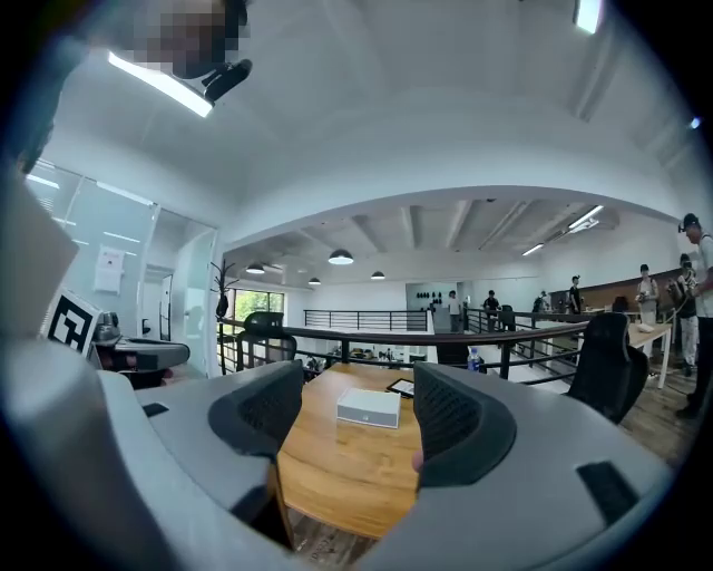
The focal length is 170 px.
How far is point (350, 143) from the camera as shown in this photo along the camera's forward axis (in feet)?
5.47

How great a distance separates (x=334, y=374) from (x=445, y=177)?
5.824 feet

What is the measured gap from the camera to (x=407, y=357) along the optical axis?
5.63 metres

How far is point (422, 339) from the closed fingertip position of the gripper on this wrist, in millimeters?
1231

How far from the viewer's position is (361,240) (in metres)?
5.77

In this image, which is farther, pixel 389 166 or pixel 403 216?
pixel 403 216

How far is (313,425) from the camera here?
1.714 feet

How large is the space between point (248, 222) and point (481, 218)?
5.34 metres

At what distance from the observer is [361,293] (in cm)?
713.7

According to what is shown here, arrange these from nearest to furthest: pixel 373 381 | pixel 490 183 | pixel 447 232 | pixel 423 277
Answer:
pixel 373 381, pixel 490 183, pixel 447 232, pixel 423 277

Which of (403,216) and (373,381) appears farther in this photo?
(403,216)

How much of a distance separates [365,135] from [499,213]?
13.453 feet

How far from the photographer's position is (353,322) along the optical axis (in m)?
7.09

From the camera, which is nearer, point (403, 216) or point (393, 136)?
point (393, 136)

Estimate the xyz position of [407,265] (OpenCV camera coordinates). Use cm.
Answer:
(191.5, -63.2, 648.0)

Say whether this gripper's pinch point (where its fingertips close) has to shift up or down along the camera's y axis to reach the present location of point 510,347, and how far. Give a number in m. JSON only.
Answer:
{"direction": "down", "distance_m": 0.440}

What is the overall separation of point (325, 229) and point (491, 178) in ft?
15.01

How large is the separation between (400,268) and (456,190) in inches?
213.95

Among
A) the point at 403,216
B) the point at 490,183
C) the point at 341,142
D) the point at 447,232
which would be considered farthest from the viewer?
the point at 447,232

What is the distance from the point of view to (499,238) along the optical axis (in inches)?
173.96

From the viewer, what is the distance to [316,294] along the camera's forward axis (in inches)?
307.82

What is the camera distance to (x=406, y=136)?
1427 millimetres

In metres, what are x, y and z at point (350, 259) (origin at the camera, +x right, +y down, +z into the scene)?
(-0.171, -0.464, 3.409)

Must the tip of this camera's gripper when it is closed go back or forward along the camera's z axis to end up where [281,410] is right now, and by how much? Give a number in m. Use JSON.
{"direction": "back", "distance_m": 0.042}

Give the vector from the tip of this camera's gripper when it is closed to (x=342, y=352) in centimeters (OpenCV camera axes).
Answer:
(-13.3, 56.3, 128.2)

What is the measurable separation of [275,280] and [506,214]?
762.9cm

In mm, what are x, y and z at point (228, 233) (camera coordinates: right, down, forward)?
(-2081, -775, 2252)
